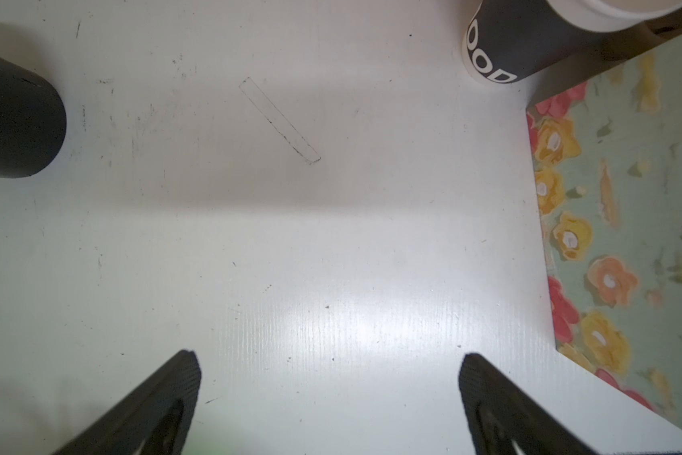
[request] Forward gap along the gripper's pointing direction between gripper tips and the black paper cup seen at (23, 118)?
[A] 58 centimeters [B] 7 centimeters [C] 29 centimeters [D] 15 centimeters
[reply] D
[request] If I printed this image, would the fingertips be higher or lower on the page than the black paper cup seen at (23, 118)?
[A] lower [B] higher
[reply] A
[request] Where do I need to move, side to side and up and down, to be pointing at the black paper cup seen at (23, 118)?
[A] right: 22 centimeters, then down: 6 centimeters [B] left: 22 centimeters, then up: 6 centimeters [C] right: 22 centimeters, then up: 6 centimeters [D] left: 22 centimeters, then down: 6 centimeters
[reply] B
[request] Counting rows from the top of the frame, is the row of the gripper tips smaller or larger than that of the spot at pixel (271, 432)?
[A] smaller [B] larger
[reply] A
